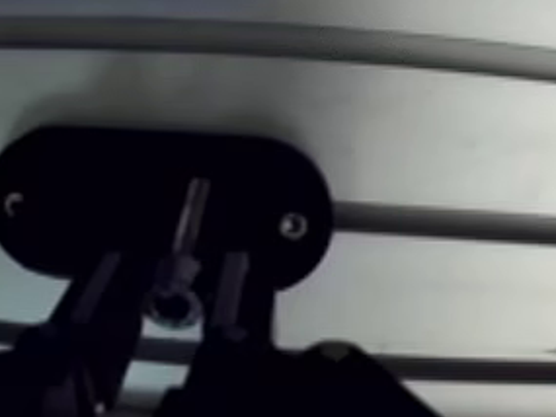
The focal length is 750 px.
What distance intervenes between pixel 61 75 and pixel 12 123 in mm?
22

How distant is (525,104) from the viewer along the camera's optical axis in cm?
20.5

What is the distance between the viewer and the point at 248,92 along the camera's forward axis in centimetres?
20.9

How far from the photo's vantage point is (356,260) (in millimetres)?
223

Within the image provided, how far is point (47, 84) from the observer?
21.2cm

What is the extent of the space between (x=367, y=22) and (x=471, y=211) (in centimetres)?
6.6

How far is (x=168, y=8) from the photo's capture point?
0.662ft

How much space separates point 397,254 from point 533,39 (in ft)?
0.246

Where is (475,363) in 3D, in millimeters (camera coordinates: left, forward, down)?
(-65, 238, 51)

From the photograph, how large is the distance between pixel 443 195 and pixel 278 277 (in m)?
0.054

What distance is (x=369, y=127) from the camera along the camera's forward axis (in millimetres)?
210

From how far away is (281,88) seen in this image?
208mm

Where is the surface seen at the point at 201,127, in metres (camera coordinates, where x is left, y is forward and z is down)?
(0.022, 0.213, -0.023)

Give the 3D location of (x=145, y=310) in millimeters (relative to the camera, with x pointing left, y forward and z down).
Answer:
(31, 171, 24)

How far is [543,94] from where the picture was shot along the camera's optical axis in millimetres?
204

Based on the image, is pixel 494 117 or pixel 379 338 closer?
pixel 494 117

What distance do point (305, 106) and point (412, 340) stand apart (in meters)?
0.081

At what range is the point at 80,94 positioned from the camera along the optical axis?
0.212 m

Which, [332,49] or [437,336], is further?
[437,336]

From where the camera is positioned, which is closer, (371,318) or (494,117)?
(494,117)

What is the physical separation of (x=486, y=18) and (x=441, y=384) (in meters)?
0.118
